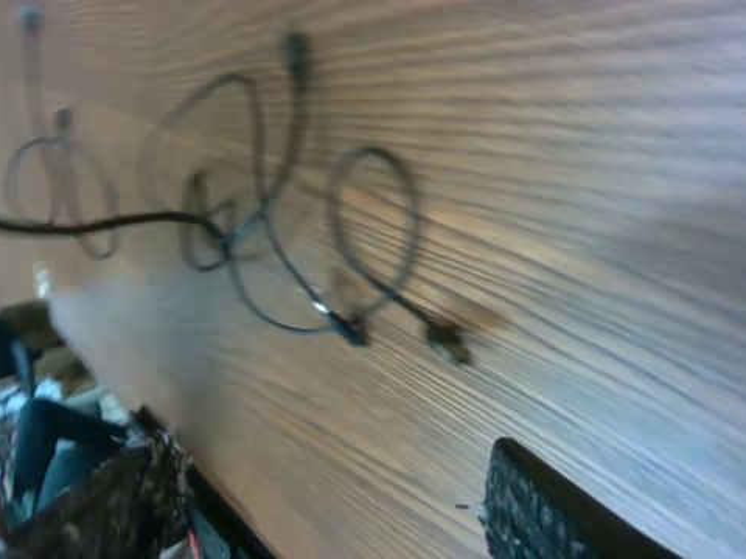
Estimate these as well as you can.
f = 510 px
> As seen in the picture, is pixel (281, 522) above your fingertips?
no
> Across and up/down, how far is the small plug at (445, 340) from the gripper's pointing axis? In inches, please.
right by 2.1 inches; down by 2.6 inches
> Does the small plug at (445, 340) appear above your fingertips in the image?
yes
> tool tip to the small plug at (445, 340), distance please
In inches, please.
6.8 inches
